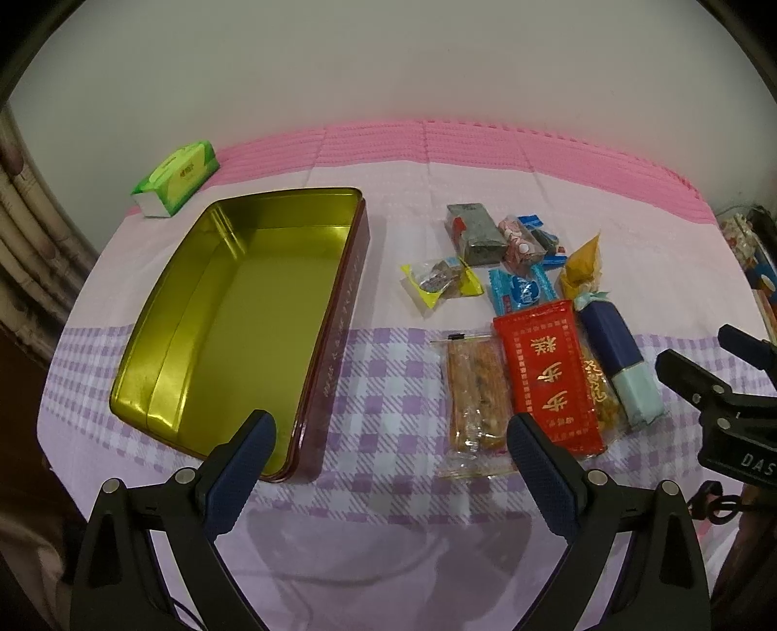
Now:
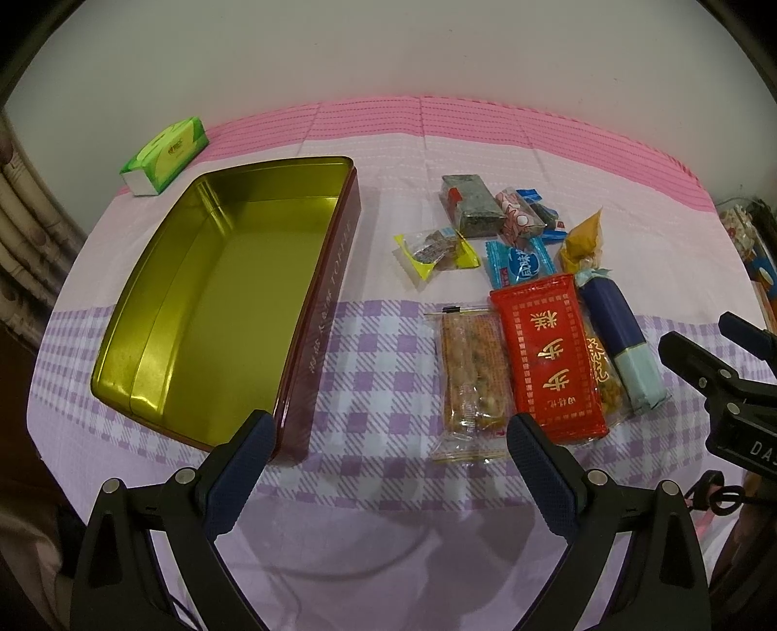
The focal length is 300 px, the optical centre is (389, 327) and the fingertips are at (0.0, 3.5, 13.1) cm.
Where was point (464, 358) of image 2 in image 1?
[468, 382]
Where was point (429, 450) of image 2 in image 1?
[435, 468]
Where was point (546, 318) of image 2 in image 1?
[545, 343]
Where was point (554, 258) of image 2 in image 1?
[554, 284]
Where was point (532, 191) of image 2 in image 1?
[534, 217]
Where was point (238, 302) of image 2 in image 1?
[253, 326]
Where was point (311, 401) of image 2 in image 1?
[325, 423]
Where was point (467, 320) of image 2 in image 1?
[471, 346]
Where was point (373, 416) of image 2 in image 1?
[382, 437]
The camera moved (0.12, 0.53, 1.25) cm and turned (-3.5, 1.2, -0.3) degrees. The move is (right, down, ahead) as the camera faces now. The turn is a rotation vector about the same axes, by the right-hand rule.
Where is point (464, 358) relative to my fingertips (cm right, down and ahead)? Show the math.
In image 1: (468, 382)
Lens distortion: small
Corrected for the turn = (468, 382) rotated by (3.5, -1.2, 0.3) degrees = (460, 363)
Parallax in y = 363 - 358 = 5 px, too small to triangulate
Estimated depth ~ 17.0 cm
Right of the camera ~ 4.4 cm
Down from the camera ~ 1.8 cm
Offset = (right, down, depth) - fingertips = (4.4, 1.8, 17.0) - (0.0, 3.5, 13.1) = (4.4, -1.7, 3.9) cm
Between the fingers? no
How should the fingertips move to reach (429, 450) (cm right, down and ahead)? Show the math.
In image 1: (435, 468)
Lens distortion: small
Corrected for the turn = (435, 468) rotated by (3.5, -1.2, 0.3) degrees = (427, 446)
Parallax in y = 446 - 450 = -4 px, too small to triangulate
Estimated depth ~ 16.1 cm
Right of the camera ~ 2.3 cm
Down from the camera ~ 7.0 cm
Offset = (right, down, depth) - fingertips = (2.3, 7.0, 16.1) - (0.0, 3.5, 13.1) = (2.3, 3.5, 3.0) cm
Between the fingers? no
